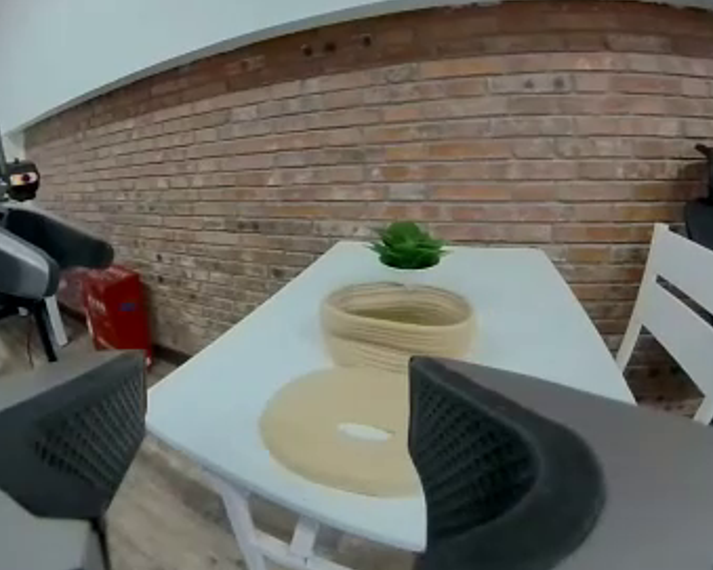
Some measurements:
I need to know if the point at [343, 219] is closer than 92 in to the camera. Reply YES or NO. YES.
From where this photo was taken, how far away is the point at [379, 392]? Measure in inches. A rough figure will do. Looks like 16 in.
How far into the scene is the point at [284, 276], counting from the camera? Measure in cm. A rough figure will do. About 118 cm from the camera.
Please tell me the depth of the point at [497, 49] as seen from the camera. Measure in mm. About 741 mm.
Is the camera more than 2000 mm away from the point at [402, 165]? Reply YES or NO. NO.
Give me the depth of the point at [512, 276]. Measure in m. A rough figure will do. The depth is 0.75 m.
